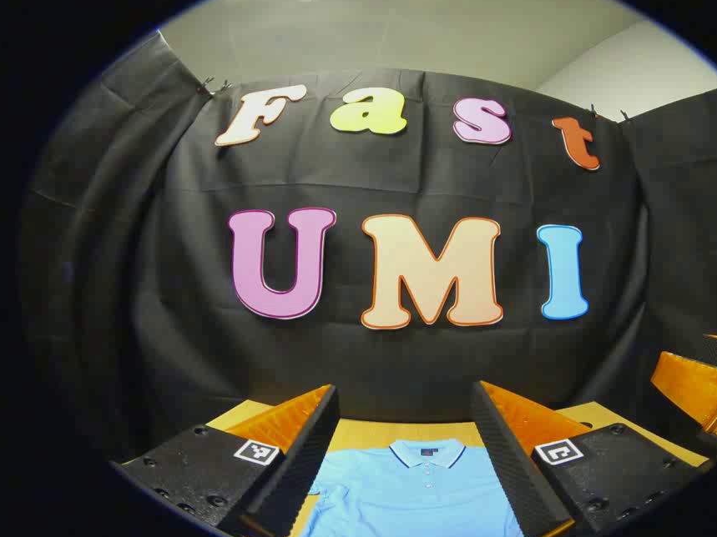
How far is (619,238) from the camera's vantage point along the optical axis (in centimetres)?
48.8

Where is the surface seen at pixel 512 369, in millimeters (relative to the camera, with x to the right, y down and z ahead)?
(374, 292, 540)

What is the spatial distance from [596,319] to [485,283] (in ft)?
1.229

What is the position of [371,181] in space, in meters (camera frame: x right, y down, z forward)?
(0.026, -0.244, 0.627)

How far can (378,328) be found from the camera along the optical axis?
59.7cm

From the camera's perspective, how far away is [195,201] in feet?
2.293

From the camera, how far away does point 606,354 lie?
18.88 inches

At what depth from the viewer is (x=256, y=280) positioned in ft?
2.126

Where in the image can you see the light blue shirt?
[409, 507]

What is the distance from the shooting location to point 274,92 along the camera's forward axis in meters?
0.719

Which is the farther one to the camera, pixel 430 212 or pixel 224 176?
pixel 224 176

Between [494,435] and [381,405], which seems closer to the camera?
[494,435]

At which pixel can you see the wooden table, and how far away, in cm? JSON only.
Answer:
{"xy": [367, 431], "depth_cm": 53.8}

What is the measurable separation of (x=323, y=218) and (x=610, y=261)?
0.797m

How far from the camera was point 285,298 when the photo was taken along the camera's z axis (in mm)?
633

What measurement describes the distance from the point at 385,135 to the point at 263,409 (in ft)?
2.985

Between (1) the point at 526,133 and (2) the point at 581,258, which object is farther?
(1) the point at 526,133

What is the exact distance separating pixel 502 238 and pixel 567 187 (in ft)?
0.971

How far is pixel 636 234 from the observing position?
1.546ft
